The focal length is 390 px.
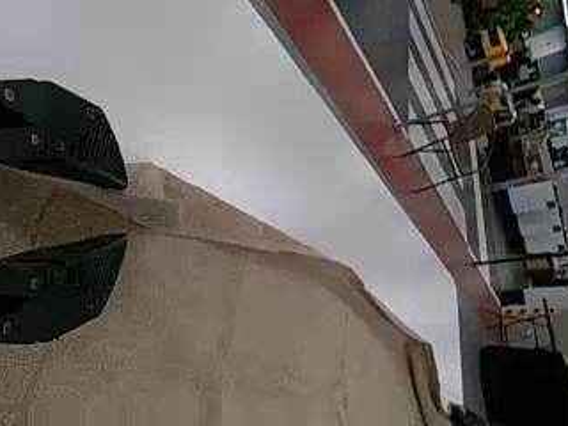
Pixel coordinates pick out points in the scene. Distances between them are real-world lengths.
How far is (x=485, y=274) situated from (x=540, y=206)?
2.829 metres

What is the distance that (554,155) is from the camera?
761.5cm

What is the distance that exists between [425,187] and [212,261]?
12.994ft

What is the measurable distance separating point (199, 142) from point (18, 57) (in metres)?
0.147

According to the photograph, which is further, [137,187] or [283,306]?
[283,306]

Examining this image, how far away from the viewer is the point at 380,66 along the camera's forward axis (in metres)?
3.654

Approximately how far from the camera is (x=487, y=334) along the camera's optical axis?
18.233 feet

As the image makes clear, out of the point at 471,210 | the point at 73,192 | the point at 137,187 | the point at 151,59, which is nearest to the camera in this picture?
the point at 73,192

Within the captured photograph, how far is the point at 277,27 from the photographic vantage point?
2.138m

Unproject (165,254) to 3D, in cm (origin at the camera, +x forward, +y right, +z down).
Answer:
(27.6, -8.6, 3.1)

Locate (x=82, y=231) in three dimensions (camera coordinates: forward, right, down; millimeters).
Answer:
(215, -117, 11)

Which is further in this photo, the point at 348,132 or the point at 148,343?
the point at 348,132

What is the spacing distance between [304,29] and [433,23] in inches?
197.54

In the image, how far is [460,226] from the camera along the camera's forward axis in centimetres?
515.0

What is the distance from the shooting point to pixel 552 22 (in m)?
8.039

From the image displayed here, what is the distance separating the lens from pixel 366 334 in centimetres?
52.1

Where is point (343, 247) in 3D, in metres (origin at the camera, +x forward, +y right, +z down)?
(0.523, 0.079, 0.047)

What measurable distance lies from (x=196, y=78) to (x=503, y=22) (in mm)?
10107

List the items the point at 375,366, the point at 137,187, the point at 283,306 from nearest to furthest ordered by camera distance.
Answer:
the point at 137,187 < the point at 283,306 < the point at 375,366

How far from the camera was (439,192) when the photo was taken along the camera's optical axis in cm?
455.6

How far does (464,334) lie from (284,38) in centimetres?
397.6

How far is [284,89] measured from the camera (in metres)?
0.474

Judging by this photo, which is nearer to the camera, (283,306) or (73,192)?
(73,192)
